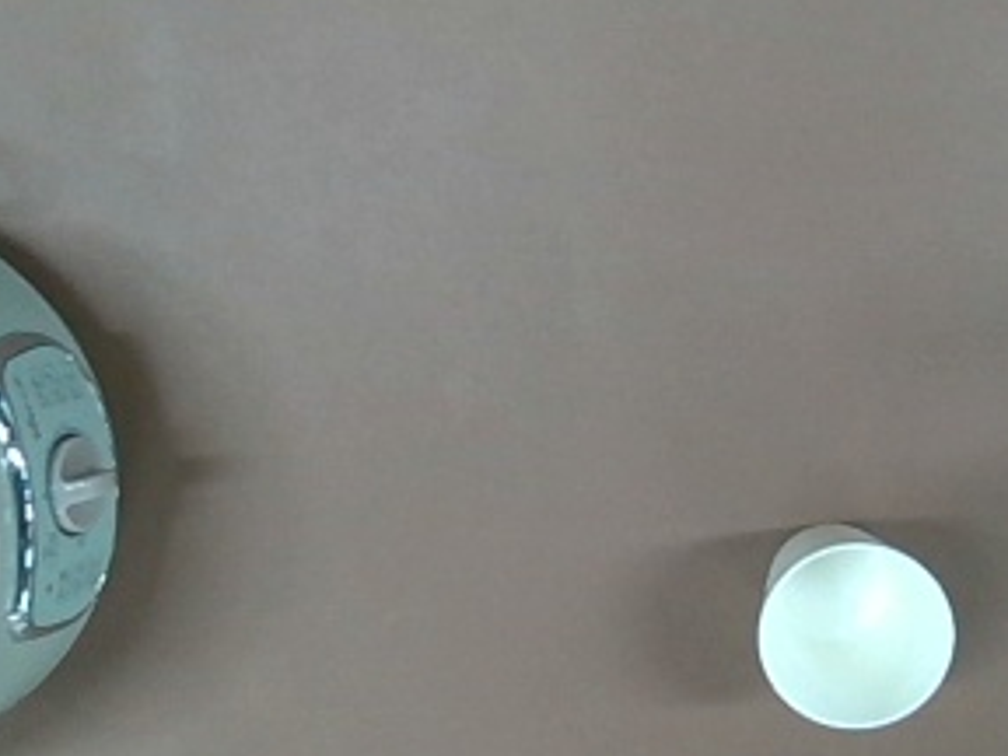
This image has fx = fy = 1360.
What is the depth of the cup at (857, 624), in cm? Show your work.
Physical size ~ 7.8 cm
Edge pixels: (857, 530), (857, 726)
Size in pixels = 726 - 530 = 196 px
Distance from the camera = focal length * physical size / size in pixels = 1360 * 7.8 / 196 = 54.1 cm
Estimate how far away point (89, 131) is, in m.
0.615
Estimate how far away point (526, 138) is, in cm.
60.9
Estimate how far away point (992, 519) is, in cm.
61.8
